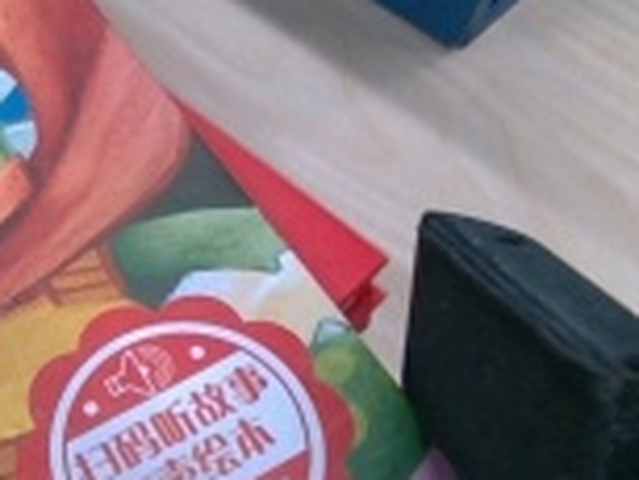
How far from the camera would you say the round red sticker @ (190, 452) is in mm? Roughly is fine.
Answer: 92 mm
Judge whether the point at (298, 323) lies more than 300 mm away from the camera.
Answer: No
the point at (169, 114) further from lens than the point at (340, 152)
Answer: No
